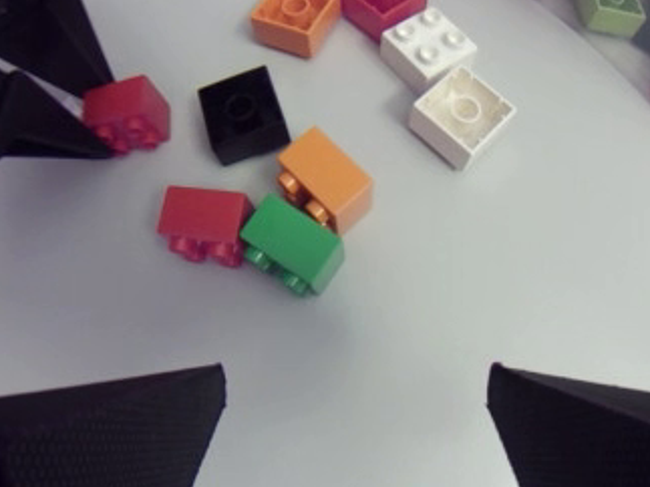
<question>What's the range from the camera to the point at (21, 331)?</question>
<answer>189 mm</answer>
<question>What's the distance to the point at (5, 176) from the camera position?</question>
<answer>211 mm</answer>
<question>What's the distance between the point at (644, 31) and the point at (363, 17)?</question>
<answer>139 mm</answer>
<question>Tell me the distance from the viewpoint to the point at (644, 31).</question>
<answer>163 mm</answer>
<question>Can you tell how far the point at (276, 13) is from the camera?</question>
<answer>204 mm</answer>
<question>Is it more than 100 mm from the camera to the point at (363, 17)? (Y/N)</question>
<answer>Y</answer>
<question>How far off is the point at (43, 105) from whoever took this picture?</question>
<answer>137 mm</answer>
